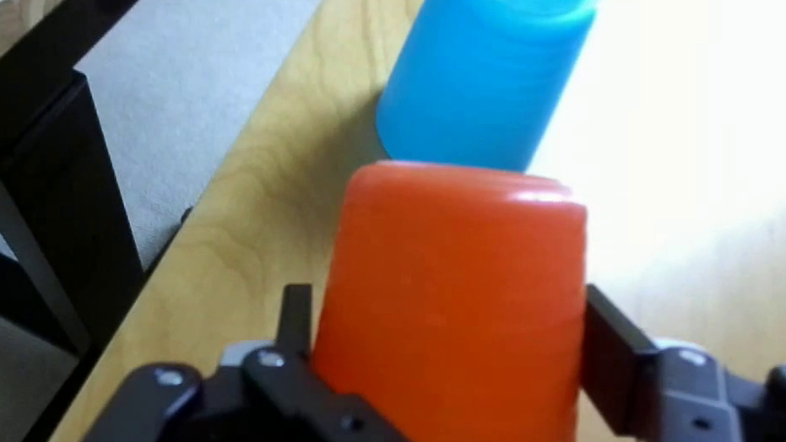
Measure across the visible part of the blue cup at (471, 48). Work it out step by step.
Physical size ≈ 6.1 cm
Edges: (415, 23), (563, 90)
Size in pixels = √((563 - 415)² + (90 - 23)²) = 162 px
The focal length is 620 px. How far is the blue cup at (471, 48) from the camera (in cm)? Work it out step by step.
Depth = focal length · physical size / size in pixels = 620 · 6.1 / 162 = 23.3 cm
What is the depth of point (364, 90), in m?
0.293
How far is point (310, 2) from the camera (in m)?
1.434
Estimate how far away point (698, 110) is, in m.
0.312
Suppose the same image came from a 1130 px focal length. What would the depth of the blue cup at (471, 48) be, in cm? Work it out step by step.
Depth = focal length · physical size / size in pixels = 1130 · 6.1 / 162 = 42.5 cm
